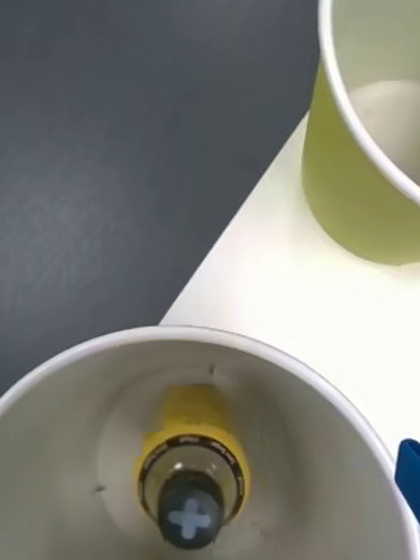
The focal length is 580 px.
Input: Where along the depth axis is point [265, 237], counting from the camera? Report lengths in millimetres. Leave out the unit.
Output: 482
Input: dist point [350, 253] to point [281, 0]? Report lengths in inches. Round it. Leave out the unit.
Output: 40
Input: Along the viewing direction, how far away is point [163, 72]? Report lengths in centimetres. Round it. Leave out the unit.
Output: 128
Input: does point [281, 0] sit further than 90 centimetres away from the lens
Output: yes
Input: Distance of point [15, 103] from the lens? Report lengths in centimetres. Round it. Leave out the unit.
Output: 128
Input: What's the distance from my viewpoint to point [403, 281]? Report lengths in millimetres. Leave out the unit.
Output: 478
